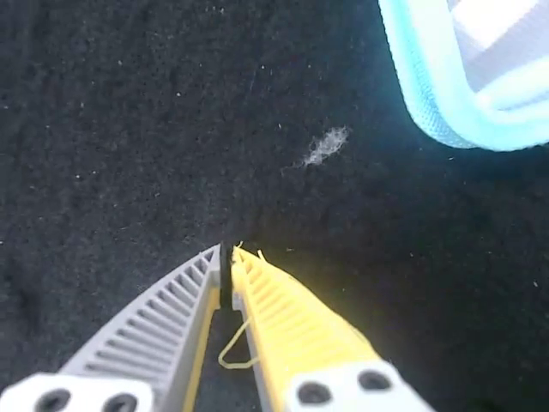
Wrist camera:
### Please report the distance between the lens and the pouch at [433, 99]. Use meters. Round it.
0.14 meters

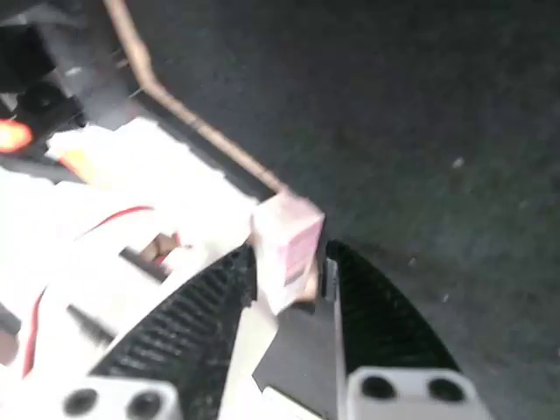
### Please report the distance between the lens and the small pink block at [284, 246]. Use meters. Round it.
0.12 meters

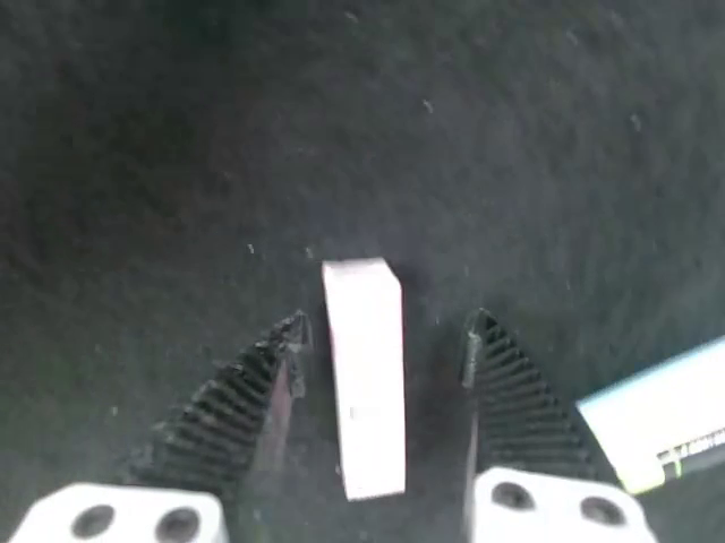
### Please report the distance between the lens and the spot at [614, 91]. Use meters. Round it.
0.12 meters

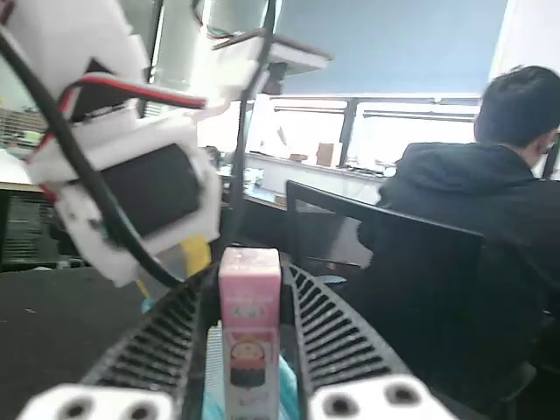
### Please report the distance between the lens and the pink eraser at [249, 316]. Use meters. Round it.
0.12 meters

